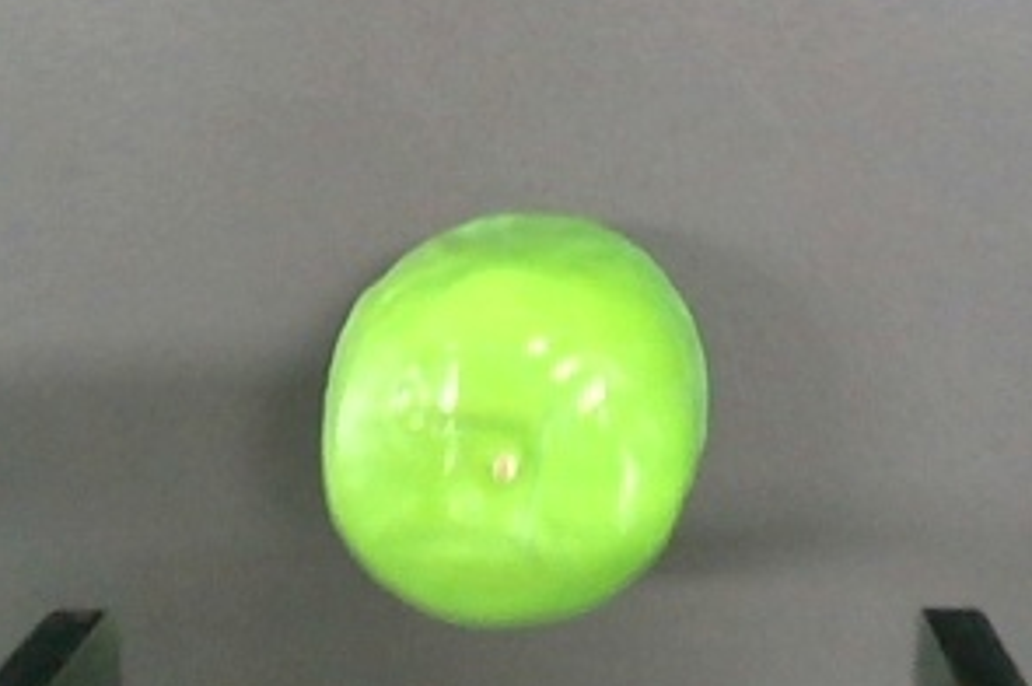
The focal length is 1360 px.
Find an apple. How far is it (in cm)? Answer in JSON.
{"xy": [519, 418], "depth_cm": 22.7}
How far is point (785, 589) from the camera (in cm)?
30.2
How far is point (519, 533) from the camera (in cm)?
22.9
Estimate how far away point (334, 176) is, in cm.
29.5
